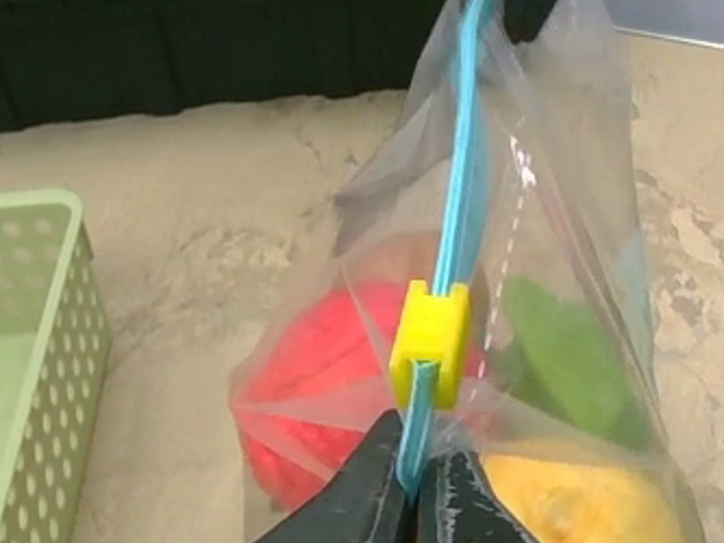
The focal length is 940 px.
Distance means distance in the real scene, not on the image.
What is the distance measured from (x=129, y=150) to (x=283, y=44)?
0.400 feet

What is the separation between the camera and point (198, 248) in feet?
1.809

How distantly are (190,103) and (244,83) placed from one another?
42 millimetres

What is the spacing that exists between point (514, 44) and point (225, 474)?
283 millimetres

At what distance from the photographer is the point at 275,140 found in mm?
625

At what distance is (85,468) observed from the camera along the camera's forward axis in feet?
1.450

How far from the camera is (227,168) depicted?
607mm

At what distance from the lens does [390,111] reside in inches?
24.96

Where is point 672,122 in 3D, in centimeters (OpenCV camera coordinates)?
(20.6, -9.9, 60.2)

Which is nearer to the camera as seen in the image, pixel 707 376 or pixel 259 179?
pixel 707 376

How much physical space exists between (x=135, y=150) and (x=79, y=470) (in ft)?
0.850

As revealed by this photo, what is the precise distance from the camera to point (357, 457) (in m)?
0.121

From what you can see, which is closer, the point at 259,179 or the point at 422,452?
the point at 422,452

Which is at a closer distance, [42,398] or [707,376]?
[42,398]

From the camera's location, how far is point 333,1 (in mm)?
589

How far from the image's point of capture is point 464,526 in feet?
0.312

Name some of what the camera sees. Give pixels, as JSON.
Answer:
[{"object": "zip-top bag", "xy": [559, 168]}]

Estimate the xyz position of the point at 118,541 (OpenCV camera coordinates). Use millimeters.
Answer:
(-102, 115, 411)
